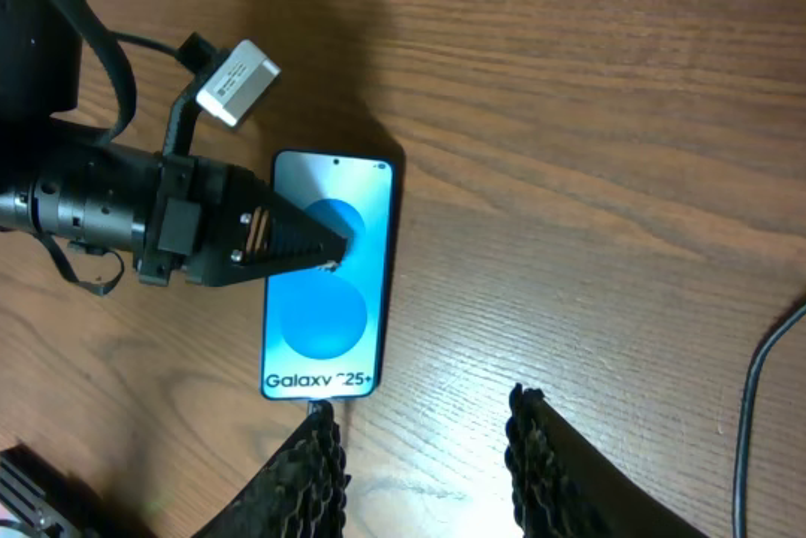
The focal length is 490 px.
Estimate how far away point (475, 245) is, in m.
0.293
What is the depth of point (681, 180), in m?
0.242
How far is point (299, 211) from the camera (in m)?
0.278
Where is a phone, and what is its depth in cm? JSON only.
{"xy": [326, 305], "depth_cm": 31.1}
